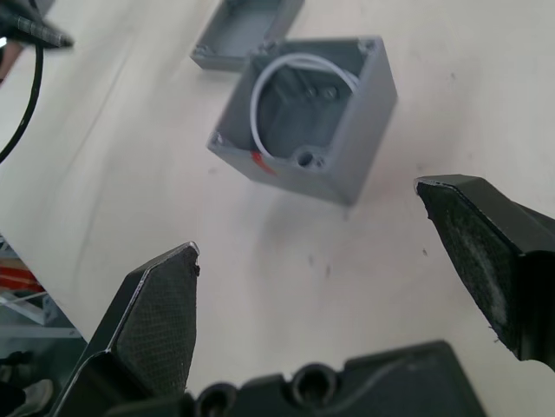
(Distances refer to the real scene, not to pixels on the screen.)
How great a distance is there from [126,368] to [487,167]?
0.520 ft

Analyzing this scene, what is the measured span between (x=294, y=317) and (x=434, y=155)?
0.334ft

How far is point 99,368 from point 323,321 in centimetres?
10.7

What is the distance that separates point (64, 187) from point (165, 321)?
248 millimetres

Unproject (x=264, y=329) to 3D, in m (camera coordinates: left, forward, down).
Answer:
(0.006, 0.158, 0.058)

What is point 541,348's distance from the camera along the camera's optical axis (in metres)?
0.063

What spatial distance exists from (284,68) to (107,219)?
15.9 centimetres

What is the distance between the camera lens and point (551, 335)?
6.1cm

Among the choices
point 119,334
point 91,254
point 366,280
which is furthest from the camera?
point 91,254

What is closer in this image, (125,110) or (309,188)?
(309,188)

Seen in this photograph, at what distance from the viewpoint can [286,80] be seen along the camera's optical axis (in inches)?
7.56

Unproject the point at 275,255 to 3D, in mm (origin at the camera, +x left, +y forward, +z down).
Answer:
(1, 172, 25)

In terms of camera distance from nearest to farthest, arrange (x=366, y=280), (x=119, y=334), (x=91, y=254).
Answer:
(x=119, y=334), (x=366, y=280), (x=91, y=254)

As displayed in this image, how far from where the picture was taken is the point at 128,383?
6.4 cm

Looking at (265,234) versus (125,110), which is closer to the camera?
(265,234)

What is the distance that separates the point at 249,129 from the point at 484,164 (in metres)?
0.118

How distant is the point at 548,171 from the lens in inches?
5.57

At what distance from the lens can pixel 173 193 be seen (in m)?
0.219

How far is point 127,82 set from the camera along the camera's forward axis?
0.297 m

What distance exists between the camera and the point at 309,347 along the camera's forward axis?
0.487 ft

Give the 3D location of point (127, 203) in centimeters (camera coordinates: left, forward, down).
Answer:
(10.5, 23.5, -0.2)

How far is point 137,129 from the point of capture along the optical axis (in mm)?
266
